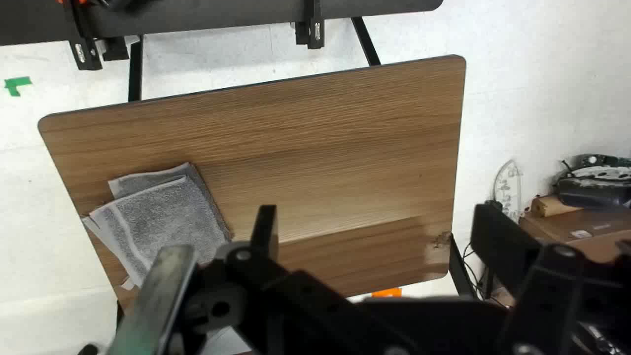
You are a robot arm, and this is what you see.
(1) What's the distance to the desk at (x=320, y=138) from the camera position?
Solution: ~555 mm
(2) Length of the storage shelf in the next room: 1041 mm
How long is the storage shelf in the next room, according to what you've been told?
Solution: 1041 mm
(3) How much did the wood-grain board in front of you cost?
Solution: I can't tell its price from a photo.
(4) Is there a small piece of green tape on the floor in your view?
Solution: Yes, there is.
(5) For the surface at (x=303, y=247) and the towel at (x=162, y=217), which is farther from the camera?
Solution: the surface at (x=303, y=247)
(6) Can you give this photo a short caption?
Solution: Folded grey cloth lies on a wood-grain tabletop, seen from above past a dark gripper.
